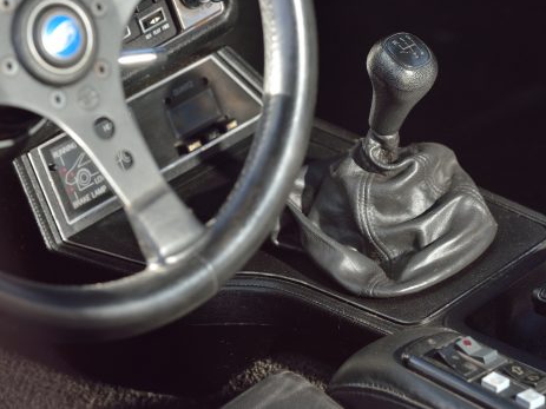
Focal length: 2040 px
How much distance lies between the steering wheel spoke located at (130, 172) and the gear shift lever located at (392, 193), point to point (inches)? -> It's about 12.5 in.
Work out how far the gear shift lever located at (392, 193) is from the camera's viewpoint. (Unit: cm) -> Estimated at 146.6 cm.
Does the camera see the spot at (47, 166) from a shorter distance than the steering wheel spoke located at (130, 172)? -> no
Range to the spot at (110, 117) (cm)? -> 119.0 cm or so.
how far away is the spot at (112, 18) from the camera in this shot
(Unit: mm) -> Depth: 1183 mm.
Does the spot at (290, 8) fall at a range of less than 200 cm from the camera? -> yes
